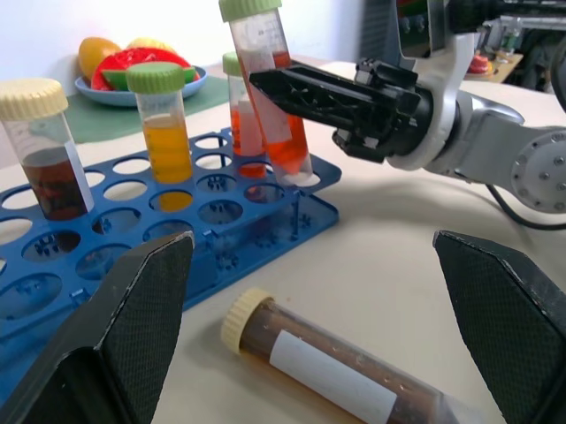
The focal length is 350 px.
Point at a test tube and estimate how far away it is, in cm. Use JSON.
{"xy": [262, 331], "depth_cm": 17.1}
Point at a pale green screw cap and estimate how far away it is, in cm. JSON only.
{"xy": [231, 64], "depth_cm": 25.6}
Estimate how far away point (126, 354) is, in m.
0.062
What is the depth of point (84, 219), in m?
0.208
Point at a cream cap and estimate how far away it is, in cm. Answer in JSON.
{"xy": [28, 99], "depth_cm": 16.6}
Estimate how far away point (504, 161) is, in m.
0.242
